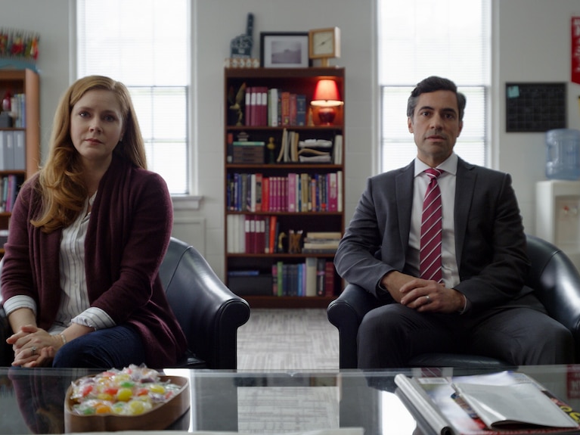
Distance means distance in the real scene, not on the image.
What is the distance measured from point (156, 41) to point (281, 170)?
5.05ft

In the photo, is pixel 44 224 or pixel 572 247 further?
pixel 572 247

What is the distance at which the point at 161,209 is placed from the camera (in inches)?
76.3

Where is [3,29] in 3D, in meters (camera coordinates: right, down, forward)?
(-2.39, -1.57, 5.12)

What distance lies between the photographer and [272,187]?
5.01m

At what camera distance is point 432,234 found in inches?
87.8

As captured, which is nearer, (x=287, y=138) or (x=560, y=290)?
(x=560, y=290)

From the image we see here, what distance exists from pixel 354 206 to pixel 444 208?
2.91 metres

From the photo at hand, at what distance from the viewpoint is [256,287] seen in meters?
4.97

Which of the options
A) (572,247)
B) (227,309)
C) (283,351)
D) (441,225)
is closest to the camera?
(227,309)

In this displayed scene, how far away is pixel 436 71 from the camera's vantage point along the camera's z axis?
532cm

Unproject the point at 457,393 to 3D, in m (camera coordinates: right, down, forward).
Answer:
(0.35, 0.37, 1.31)

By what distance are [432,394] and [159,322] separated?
0.90m

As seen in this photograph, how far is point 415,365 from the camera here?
1.94m

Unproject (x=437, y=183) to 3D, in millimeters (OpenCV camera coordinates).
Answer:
(547, -126, 2318)

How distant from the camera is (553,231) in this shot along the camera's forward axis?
492cm

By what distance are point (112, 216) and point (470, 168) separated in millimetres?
1293

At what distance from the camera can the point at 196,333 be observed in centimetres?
204

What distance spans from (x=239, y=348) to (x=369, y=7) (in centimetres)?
306

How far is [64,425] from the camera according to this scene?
1220 millimetres

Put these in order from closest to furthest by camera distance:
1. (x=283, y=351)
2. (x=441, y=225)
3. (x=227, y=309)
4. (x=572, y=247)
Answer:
(x=227, y=309)
(x=441, y=225)
(x=283, y=351)
(x=572, y=247)

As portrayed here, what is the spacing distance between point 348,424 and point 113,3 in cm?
488

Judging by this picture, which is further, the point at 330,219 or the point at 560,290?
the point at 330,219
